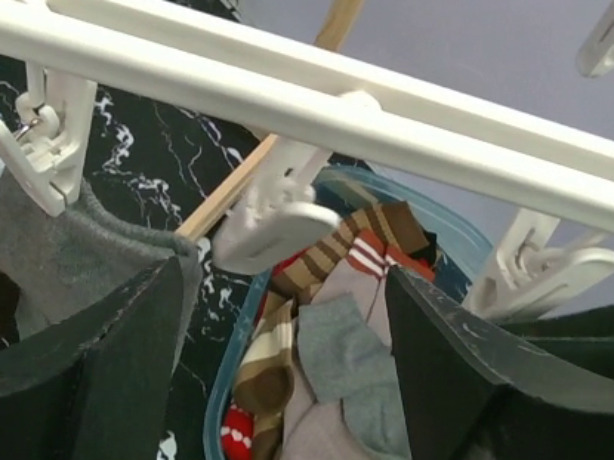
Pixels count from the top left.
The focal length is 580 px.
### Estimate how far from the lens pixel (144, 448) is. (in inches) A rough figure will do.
4 inches

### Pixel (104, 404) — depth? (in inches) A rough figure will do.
3 inches

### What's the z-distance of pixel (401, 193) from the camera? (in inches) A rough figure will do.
25 inches

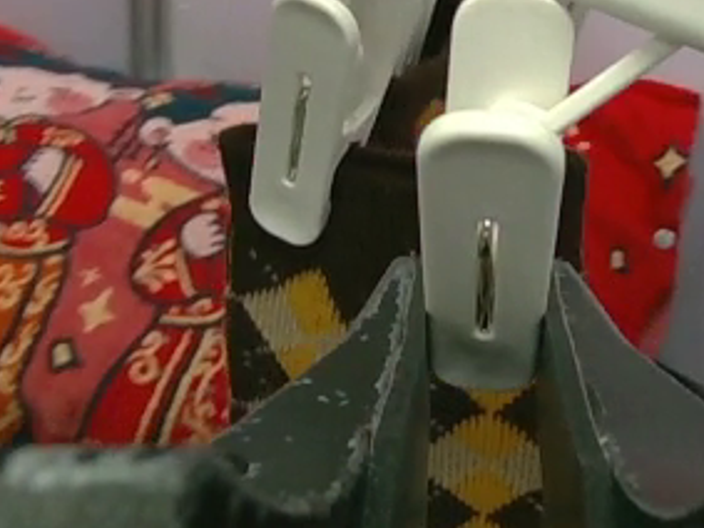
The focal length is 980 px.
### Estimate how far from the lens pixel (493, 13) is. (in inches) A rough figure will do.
4 inches

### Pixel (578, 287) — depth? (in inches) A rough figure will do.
5 inches

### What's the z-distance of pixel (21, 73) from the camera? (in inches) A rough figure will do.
27 inches

